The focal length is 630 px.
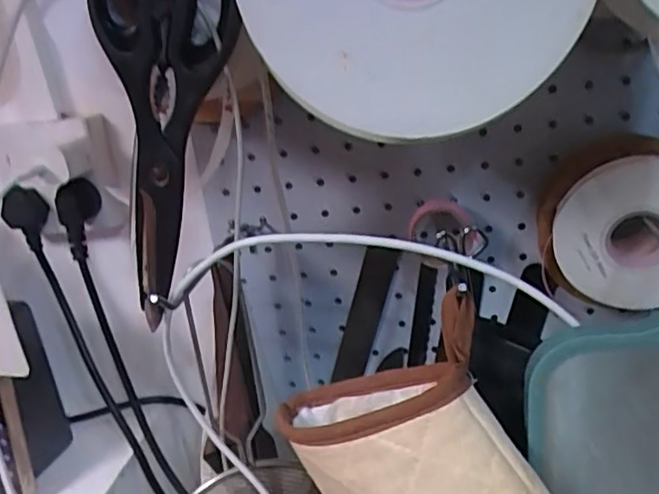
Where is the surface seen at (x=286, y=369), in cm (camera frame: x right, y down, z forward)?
(-3.7, 10.5, 54.8)

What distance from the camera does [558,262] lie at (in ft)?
1.343

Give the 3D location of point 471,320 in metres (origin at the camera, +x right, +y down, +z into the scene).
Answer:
(0.070, 0.036, 0.309)

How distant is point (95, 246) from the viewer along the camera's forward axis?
54.7 centimetres

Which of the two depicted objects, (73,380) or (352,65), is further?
(73,380)

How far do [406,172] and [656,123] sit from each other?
17.6 cm

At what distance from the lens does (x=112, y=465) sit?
49.4cm

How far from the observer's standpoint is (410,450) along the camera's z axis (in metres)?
0.309

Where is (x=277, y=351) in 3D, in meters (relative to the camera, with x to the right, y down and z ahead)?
(-0.044, 0.088, 0.540)

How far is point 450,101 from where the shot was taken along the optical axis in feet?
1.388

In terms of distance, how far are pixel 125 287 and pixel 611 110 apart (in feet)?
1.344

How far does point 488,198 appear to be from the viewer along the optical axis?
46.7 cm

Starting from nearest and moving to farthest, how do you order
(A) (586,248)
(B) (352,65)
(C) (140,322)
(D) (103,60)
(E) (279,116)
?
(B) (352,65)
(D) (103,60)
(A) (586,248)
(E) (279,116)
(C) (140,322)

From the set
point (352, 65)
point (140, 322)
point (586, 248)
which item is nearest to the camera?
point (352, 65)

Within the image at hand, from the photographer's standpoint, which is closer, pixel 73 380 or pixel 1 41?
pixel 1 41

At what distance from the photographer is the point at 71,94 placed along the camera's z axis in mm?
507

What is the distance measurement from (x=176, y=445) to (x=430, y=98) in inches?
15.85

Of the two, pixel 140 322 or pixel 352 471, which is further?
pixel 140 322

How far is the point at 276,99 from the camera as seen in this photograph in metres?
0.437

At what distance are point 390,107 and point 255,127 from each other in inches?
4.60

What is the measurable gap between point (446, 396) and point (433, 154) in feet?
0.651

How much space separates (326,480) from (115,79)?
240 millimetres

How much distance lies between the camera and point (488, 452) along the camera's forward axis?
30.3 centimetres
